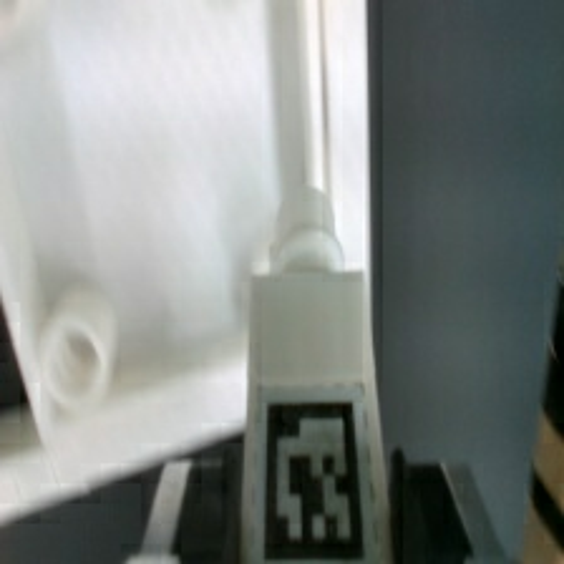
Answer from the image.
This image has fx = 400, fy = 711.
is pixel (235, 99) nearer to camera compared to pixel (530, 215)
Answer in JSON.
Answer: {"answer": true}
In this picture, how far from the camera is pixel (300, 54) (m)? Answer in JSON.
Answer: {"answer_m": 0.196}
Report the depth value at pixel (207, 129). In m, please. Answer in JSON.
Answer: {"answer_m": 0.224}
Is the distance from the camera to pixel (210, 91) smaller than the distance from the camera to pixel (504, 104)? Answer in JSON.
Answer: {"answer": true}
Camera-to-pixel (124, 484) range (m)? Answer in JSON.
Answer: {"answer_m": 0.280}
